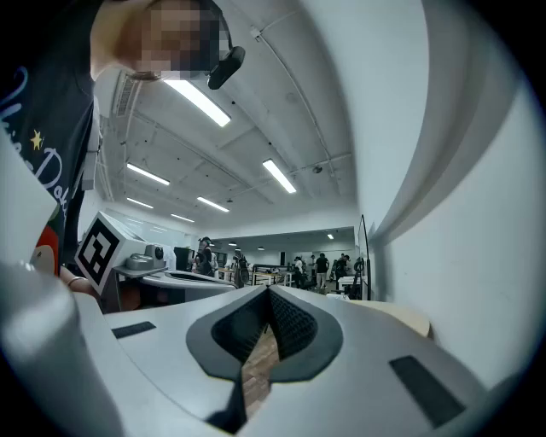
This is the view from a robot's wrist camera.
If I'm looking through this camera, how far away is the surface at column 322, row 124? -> 1.73 metres
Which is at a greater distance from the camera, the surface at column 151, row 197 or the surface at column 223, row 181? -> The surface at column 151, row 197
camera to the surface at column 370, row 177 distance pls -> 1.22 metres
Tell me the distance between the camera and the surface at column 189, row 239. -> 5.22 metres
